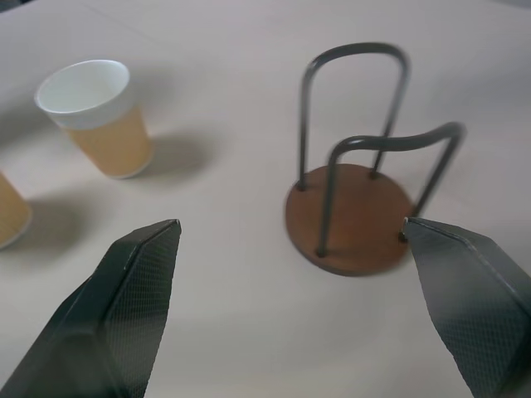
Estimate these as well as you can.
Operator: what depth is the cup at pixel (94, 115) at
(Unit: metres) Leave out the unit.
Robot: 0.251
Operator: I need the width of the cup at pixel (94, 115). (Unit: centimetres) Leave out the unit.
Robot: 6.6
